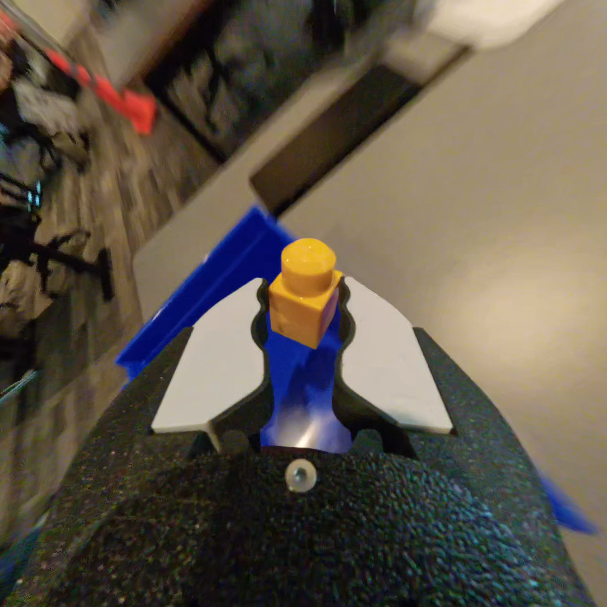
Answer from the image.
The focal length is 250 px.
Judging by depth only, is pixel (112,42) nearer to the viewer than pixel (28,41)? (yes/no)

Yes.

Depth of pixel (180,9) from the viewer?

0.99 meters.

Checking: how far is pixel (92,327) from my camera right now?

1.92 meters.

